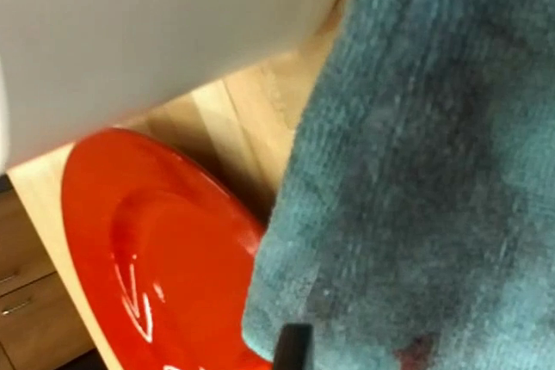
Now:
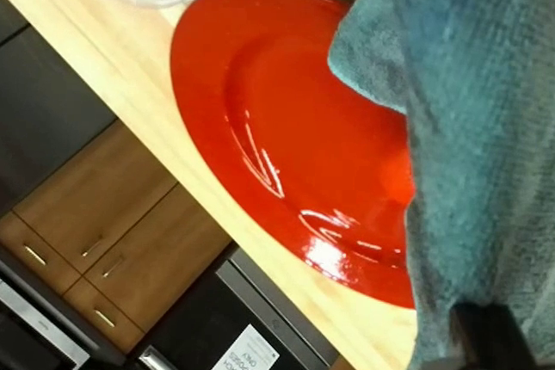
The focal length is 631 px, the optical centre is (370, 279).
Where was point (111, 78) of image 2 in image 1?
hidden
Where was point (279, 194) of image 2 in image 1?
[147, 337]
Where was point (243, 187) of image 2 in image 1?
[114, 322]
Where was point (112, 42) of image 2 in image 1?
hidden
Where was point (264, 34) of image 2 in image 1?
[161, 190]
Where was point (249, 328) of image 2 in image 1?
out of view
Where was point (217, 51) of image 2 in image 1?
[112, 185]
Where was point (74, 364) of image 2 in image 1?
out of view
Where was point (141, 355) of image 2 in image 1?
out of view
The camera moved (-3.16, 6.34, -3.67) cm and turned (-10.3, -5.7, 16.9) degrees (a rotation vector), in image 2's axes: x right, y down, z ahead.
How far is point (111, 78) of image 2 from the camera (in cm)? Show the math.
Same point in image 1: hidden, so can't triangulate
Depth ≈ 51.9 cm
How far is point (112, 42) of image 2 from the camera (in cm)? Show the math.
Same point in image 1: hidden, so can't triangulate
Depth ≈ 47.5 cm
